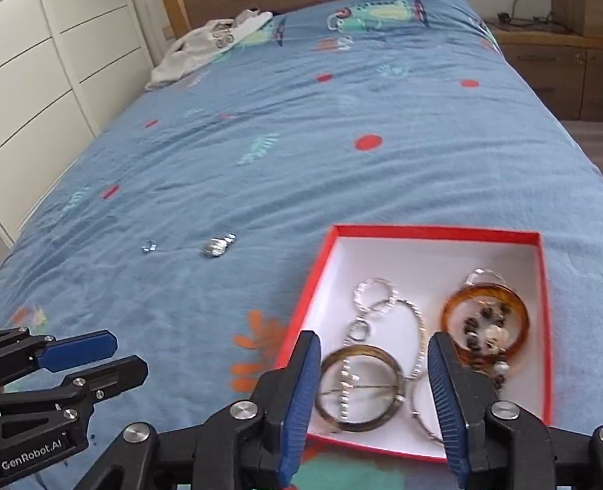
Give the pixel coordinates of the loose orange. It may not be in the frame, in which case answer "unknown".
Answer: unknown
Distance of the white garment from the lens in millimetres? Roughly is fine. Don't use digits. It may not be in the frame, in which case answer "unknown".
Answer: One thousand three hundred seventy-four millimetres.
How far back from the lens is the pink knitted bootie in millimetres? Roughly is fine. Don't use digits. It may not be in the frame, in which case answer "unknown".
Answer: unknown
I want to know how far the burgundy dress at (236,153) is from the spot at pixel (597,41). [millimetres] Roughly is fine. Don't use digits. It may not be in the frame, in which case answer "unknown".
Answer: unknown
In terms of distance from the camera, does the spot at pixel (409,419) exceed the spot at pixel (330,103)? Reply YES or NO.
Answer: NO.
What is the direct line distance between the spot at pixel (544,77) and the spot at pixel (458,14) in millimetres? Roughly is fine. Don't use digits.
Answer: Five hundred millimetres.
